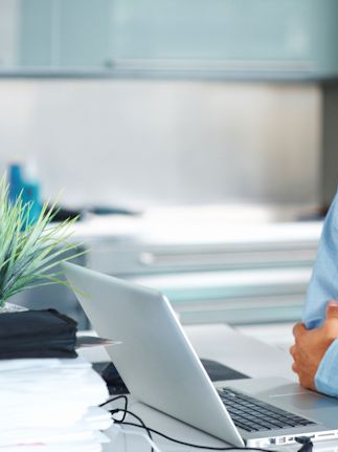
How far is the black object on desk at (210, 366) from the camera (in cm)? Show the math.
Edge pixels: (102, 378), (244, 373)
Physical span: about 19.6 cm
Span in the image = sqrt((244 - 102)^2 + (378 - 373)^2) = 142 px
Focal length: about 1700 px
Depth = focal length * physical span / span in the image = 1700 * 19.6 / 142 = 234.6 cm
